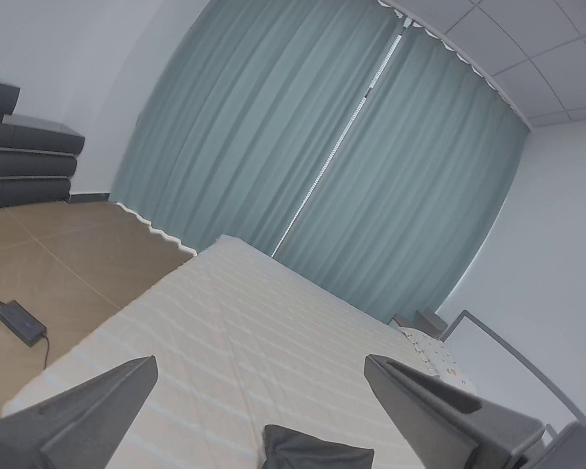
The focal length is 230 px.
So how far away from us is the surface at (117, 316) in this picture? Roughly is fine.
The camera sees the surface at (117, 316) at a depth of 41 cm.
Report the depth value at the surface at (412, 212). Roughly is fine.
From where the picture was taken, the surface at (412, 212) is about 185 cm away.
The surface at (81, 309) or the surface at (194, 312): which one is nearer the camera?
Between the surface at (81, 309) and the surface at (194, 312), the lens is nearest to the surface at (194, 312).
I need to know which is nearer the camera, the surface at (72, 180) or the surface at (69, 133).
Weighing the surface at (72, 180) against the surface at (69, 133) for camera distance, the nearer is the surface at (69, 133).
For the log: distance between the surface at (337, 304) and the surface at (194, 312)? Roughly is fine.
The Euclidean distance from the surface at (337, 304) to the surface at (194, 312) measures 108 cm.
